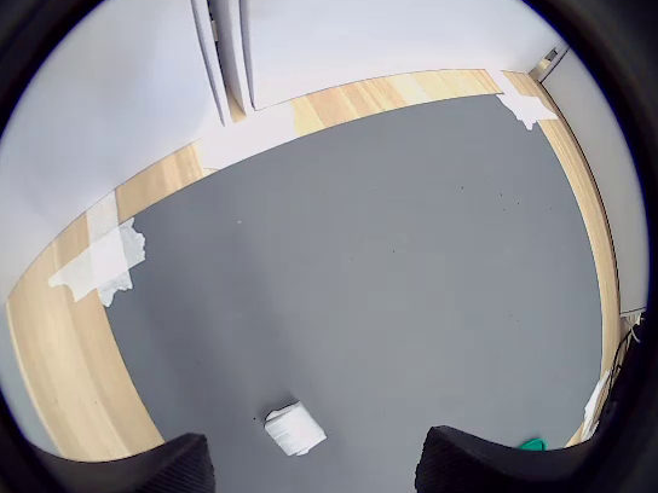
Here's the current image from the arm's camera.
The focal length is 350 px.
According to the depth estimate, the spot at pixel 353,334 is 18 cm from the camera.
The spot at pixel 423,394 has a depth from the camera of 18 cm.
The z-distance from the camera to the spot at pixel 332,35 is 15 cm.
